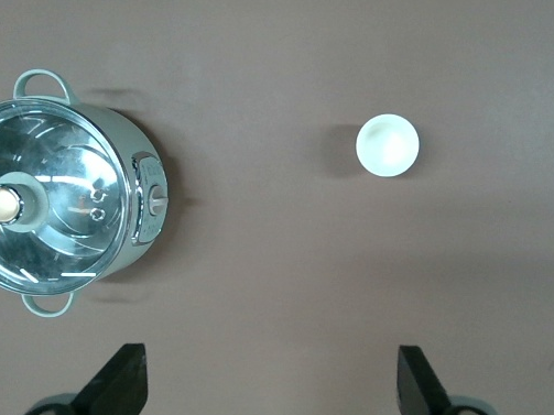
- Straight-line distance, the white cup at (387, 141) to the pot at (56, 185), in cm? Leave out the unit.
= 43.5
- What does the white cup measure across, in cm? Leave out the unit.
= 7.8
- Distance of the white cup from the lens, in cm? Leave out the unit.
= 55.0
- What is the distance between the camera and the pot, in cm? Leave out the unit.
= 55.7
